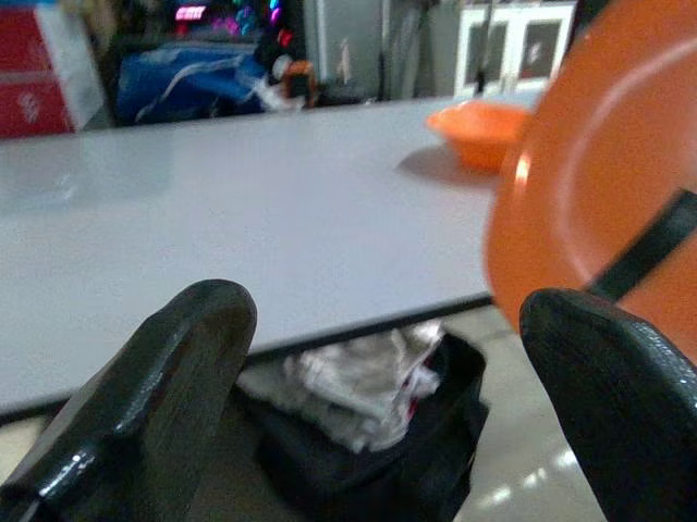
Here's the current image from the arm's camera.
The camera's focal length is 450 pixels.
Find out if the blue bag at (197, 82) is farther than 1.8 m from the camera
no
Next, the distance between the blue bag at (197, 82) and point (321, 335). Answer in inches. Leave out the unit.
29.8
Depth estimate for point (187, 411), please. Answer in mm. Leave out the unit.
71
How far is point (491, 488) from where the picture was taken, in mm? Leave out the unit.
862
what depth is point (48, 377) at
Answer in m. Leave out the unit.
0.250
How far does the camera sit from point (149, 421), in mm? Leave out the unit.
59
